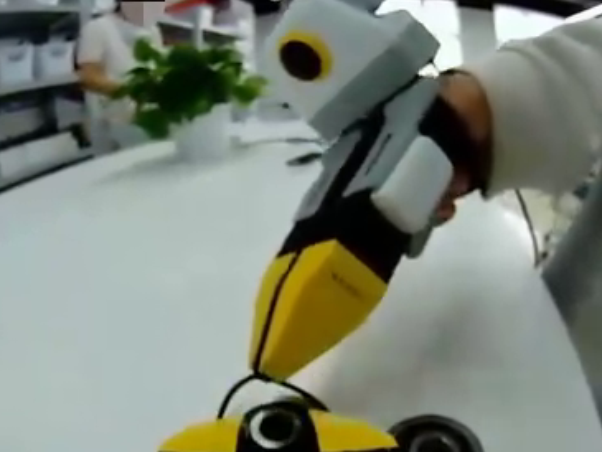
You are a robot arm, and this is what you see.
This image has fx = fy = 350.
[request] Find which of pixel (154, 393) and pixel (84, 149) lies farther from the camera.
[reply] Pixel (84, 149) is farther.
[request] Work out how far pixel (202, 208) is from the camera's viewpoint.
[reply] The camera is 0.428 m from pixel (202, 208).
[request] How far back from the lens is pixel (32, 320)?
[reply] Looks like 0.200 m.
[request] what is distance of pixel (5, 373) to the camera
[reply] The camera is 0.145 m from pixel (5, 373).
[request] Guess how far pixel (172, 363) is from the lens.
[reply] About 0.171 m from the camera.
[request] depth of pixel (403, 56)
[reply] I'd say 0.138 m.
